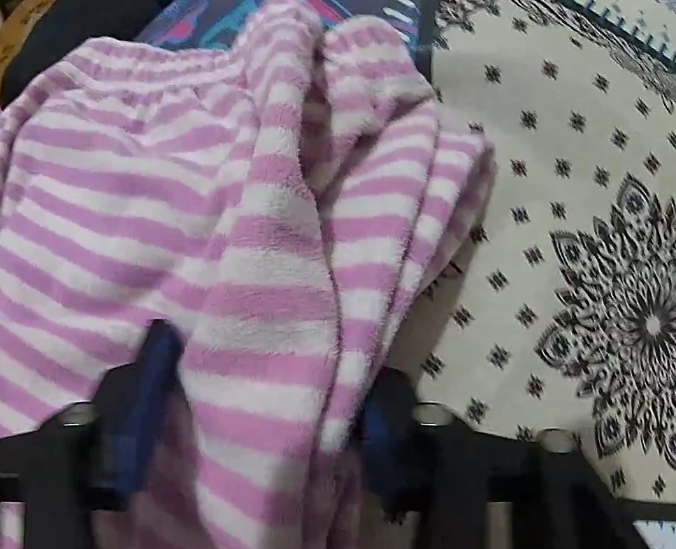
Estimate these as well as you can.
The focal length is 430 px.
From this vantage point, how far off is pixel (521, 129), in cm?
15.3

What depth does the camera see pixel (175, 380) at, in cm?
9.4

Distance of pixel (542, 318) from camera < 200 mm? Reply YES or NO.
YES

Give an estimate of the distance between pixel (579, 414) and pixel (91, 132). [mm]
202

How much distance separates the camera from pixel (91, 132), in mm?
140

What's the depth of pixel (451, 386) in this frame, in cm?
12.9

